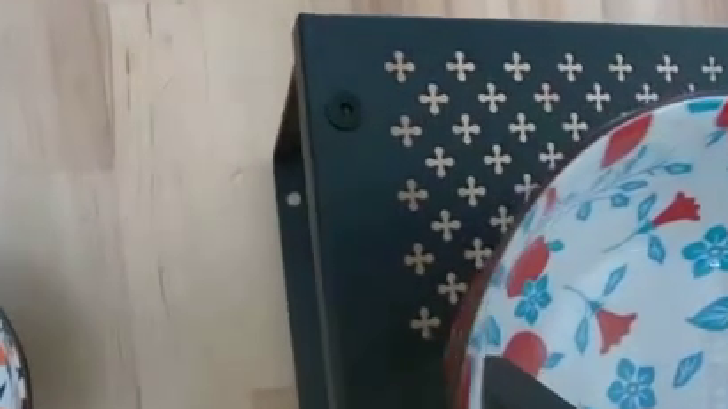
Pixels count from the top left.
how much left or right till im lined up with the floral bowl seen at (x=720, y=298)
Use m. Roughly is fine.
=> Maybe 0.07 m right.
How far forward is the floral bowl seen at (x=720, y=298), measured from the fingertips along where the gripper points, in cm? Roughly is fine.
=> Roughly 3 cm ahead of the tips.
